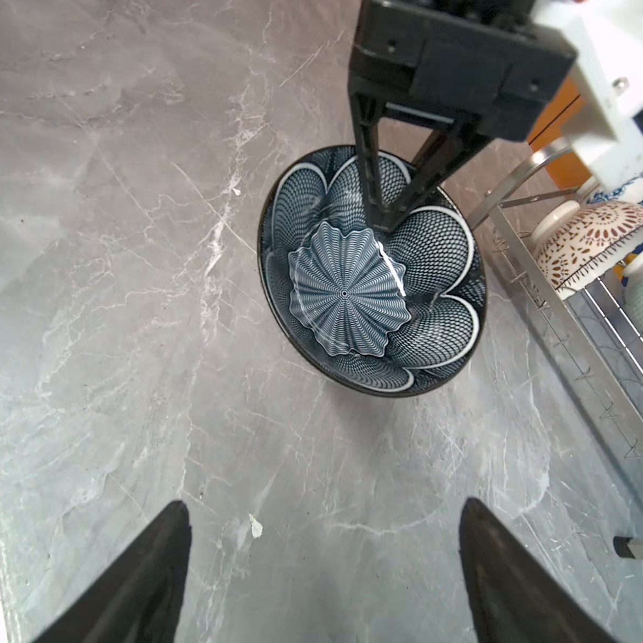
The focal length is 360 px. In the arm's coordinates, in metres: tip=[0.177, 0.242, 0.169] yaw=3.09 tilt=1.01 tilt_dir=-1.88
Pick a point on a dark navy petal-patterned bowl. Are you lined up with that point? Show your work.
Dark navy petal-patterned bowl: pixel (378, 300)
Going straight down, the gripper lands at: (234, 521)
Error right in the image ≈ 0.052 m
Error up in the image ≈ 0.103 m
Image right, in the arm's axes = (cos(yaw), sin(yaw)) = (cos(3.09), sin(3.09)) = (-0.999, 0.052)
Image up, in the arm's axes = (-sin(yaw), cos(yaw)) = (-0.052, -0.999)
Move = error right · image right + error up · image up = 0.052 · (-0.999, 0.052) + 0.103 · (-0.052, -0.999) = (-0.057, -0.100) m
Goal = tip + move = (0.177, 0.242) + (-0.057, -0.100) = (0.120, 0.142) m
Length of the move = √((-0.057)² + (-0.100)²) = 0.115 m
Lined up (within 0.02 m)? 0.115 ≥ 0.02, so no
